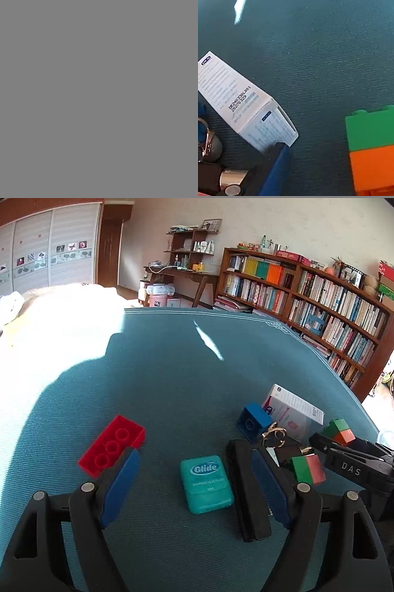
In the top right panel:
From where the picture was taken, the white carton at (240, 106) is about 11.0 centimeters away.
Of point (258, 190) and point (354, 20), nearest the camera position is point (258, 190).
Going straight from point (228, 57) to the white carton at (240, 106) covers 12.1 centimeters.
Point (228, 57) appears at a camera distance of 21.5 centimeters.
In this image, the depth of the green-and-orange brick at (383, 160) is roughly 8.8 centimeters.
